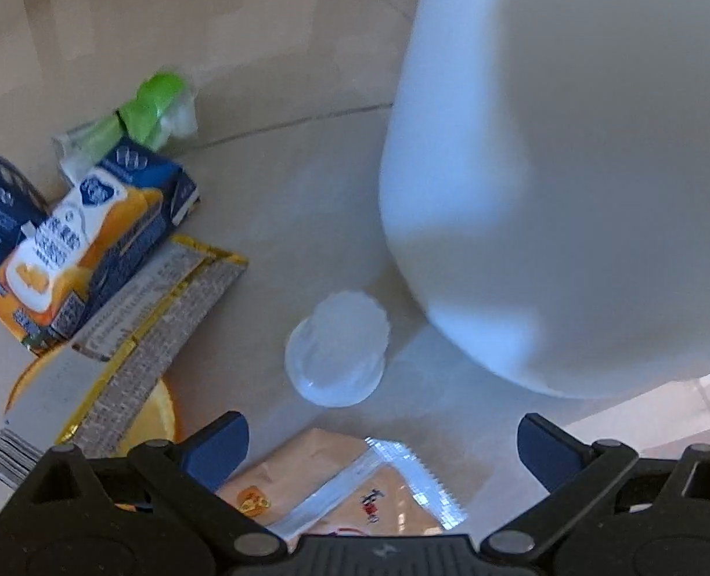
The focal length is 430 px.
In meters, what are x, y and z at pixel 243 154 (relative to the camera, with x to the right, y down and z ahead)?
(-0.065, -0.077, 0.235)

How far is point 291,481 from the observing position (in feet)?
0.511

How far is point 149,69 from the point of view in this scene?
0.860 ft

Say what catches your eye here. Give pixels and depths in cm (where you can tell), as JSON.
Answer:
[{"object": "bin", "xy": [610, 157]}, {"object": "clear plastic cup", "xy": [338, 357]}, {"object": "tan snack wrapper", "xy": [343, 491], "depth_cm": 15.5}]

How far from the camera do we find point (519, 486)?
0.172 m

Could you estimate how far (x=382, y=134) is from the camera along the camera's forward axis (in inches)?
10.32

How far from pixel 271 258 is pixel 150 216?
0.209ft

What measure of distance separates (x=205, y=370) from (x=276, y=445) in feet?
0.146

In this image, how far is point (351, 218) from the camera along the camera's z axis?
0.742ft

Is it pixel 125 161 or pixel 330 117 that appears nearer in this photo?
pixel 125 161

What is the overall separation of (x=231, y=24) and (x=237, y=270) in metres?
0.247

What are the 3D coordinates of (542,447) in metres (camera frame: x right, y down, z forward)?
(0.052, 0.045, 0.106)

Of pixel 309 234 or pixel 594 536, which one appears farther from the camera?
pixel 309 234

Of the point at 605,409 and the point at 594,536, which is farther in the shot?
the point at 605,409

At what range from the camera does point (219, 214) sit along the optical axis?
0.213 m

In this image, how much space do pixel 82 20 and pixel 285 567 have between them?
46.6cm

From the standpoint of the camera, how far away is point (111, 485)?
0.078 meters

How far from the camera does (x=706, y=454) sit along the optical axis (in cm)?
6.7
